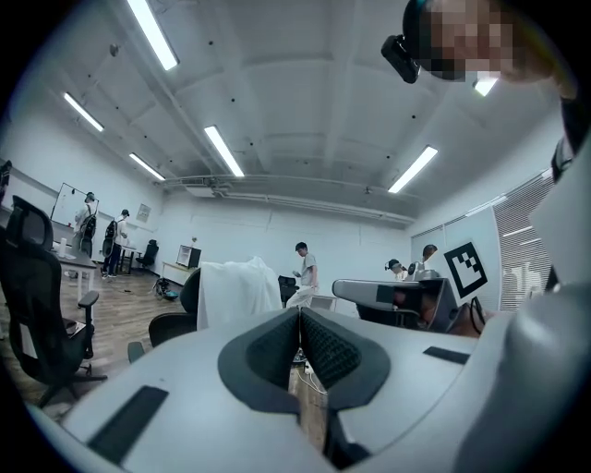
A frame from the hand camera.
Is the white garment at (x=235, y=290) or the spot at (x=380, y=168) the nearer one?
The white garment at (x=235, y=290).
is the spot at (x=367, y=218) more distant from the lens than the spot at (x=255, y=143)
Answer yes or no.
Yes.
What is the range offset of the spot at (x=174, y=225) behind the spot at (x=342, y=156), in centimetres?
97 cm.
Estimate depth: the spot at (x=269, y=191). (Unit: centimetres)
395 cm.
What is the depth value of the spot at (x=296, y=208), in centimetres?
400 cm.
